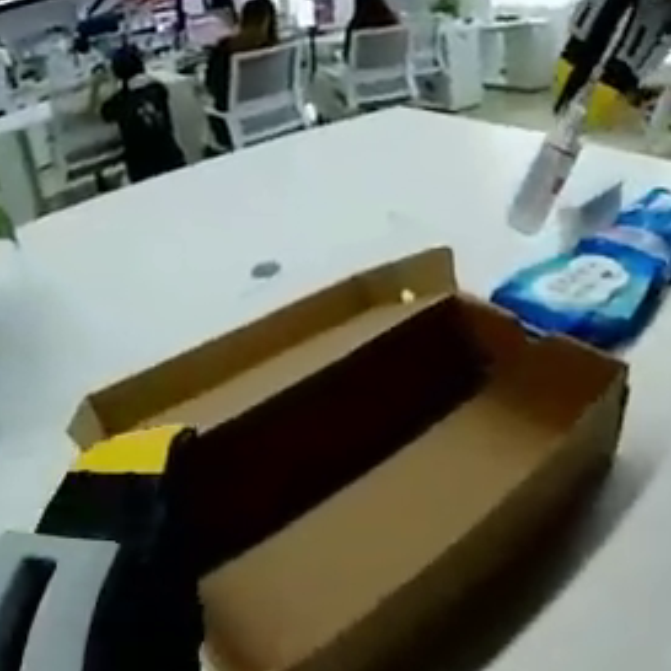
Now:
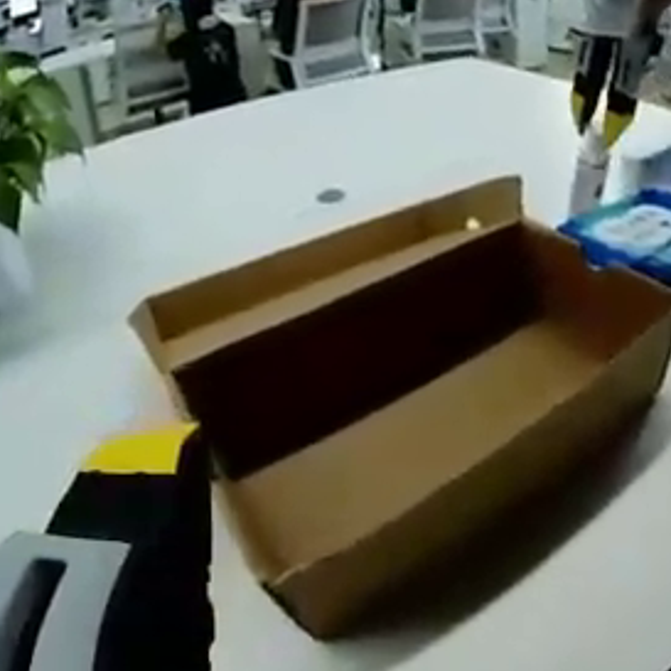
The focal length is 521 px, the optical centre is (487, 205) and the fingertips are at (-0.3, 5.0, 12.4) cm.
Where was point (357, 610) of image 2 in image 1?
out of view
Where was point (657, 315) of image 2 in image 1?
[604, 383]
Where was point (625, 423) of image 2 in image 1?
[583, 490]
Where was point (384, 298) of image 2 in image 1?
[324, 384]
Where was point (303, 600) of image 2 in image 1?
out of view
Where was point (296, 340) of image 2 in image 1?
[237, 437]
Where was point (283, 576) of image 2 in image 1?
out of view
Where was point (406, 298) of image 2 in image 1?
[346, 381]
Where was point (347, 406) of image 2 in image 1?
[299, 497]
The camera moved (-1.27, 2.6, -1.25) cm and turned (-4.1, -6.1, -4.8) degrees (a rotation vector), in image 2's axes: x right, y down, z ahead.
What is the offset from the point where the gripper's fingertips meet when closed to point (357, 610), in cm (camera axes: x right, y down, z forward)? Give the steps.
In image 1: out of view, so can't triangulate
Depth by eye: about 19.5 cm
Right of the camera: about -6.5 cm
Down from the camera: about 20.2 cm
From the fingertips = (right, down, depth) - fingertips = (-6.5, 20.2, 19.5) - (-0.3, 5.0, 12.4) = (-6.2, 15.2, 7.1) cm
Is that point where the fingertips would close? no
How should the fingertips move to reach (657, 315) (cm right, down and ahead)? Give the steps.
In image 1: (604, 383)
Lens distortion: too large to triangulate
Depth by eye: about 33.6 cm
Right of the camera: about 11.6 cm
Down from the camera: about 7.5 cm
From the fingertips = (right, down, depth) - fingertips = (11.6, 7.5, 33.6) - (-0.3, 5.0, 12.4) = (11.9, 2.5, 21.2) cm
Is that point where the fingertips would close? no
